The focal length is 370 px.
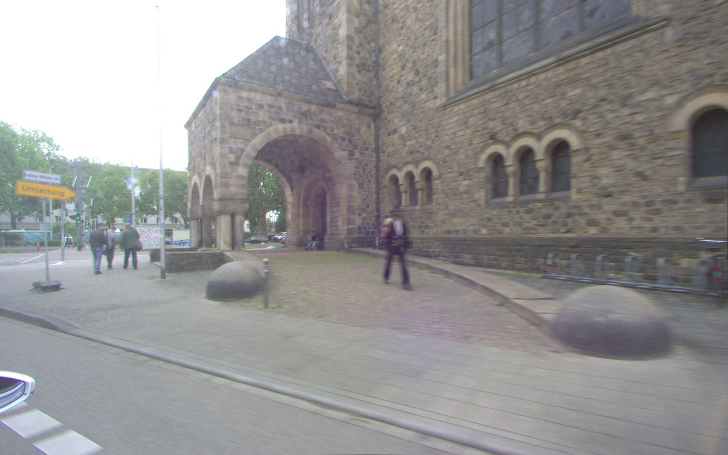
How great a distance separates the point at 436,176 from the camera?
1428 centimetres

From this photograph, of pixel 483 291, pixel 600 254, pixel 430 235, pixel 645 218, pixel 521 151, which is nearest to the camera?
pixel 483 291

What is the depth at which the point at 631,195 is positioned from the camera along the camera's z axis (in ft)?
29.5

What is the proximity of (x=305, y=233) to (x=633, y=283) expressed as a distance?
15.5 meters

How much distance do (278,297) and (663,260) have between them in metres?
8.59

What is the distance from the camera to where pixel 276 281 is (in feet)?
31.5

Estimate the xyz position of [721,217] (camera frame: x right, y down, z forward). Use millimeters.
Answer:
(7330, -343, 7649)

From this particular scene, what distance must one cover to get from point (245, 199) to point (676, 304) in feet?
41.7

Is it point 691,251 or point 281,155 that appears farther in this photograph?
point 281,155

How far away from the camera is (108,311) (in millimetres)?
7070

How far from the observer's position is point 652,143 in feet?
28.3

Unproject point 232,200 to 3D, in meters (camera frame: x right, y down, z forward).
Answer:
(-4.87, -1.22, 13.74)

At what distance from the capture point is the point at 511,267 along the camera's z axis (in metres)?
11.5

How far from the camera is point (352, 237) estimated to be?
16608 millimetres

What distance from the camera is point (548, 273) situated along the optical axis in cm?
986

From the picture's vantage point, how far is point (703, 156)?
8.17m

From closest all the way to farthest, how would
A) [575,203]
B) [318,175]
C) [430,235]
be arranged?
[575,203] < [430,235] < [318,175]

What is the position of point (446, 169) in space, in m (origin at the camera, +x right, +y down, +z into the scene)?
(3.08, -2.35, 13.92)

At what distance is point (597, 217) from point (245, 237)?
37.8ft

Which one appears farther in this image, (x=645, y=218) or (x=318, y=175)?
(x=318, y=175)

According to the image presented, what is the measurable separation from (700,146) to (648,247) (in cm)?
236

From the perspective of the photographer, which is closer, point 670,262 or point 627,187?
point 670,262

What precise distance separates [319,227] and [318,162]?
4.00m
